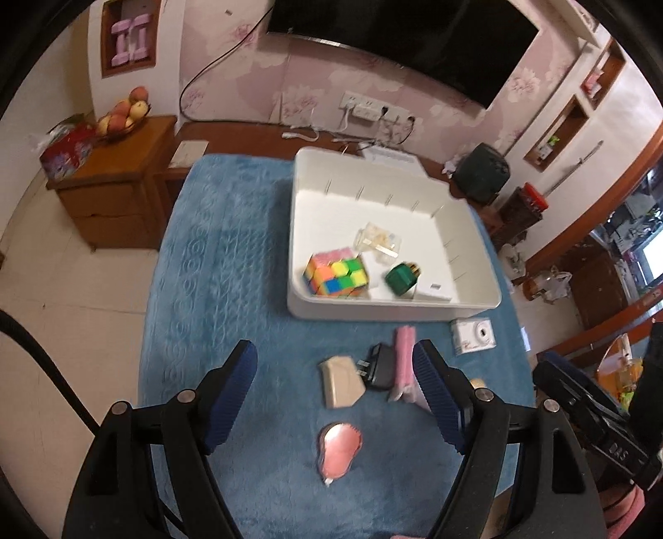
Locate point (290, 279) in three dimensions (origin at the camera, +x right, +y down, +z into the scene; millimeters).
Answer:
(-41, 2, 245)

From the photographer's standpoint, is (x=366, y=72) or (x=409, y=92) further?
(x=409, y=92)

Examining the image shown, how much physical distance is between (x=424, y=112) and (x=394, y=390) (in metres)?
1.26

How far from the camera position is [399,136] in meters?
1.14

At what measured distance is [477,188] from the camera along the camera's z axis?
45.31 inches

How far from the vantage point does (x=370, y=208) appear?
44.9cm

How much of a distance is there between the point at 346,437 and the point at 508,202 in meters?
1.62

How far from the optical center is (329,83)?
866 mm

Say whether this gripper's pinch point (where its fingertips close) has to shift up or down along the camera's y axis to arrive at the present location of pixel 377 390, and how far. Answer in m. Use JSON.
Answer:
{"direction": "down", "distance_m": 0.104}

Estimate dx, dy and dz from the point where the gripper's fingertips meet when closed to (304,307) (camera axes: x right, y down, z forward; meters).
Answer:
(-0.030, -0.003, 0.140)

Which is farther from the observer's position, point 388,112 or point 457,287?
point 388,112

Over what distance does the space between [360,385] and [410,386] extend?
68mm

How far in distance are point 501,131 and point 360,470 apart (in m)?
1.67

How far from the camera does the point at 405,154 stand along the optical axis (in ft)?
3.71

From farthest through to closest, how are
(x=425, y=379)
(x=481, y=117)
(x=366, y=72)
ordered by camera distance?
1. (x=481, y=117)
2. (x=366, y=72)
3. (x=425, y=379)

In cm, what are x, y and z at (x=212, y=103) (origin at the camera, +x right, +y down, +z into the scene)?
(-53.7, -77.3, 84.9)

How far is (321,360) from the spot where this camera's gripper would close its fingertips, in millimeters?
180

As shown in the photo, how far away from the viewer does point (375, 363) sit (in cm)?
29.4

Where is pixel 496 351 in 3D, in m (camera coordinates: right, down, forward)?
(0.300, 0.136, 0.385)

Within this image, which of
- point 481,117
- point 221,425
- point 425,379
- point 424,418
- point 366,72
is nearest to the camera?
point 221,425

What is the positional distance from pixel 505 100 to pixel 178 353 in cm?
164.7

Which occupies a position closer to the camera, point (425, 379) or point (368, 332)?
point (425, 379)

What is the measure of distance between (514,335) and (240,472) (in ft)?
1.73

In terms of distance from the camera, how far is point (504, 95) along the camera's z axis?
85.5cm

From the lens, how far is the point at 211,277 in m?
0.30

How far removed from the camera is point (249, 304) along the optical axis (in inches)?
11.95

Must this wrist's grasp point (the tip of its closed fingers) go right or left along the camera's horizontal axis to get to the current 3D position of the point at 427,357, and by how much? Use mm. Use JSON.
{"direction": "right", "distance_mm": 40}
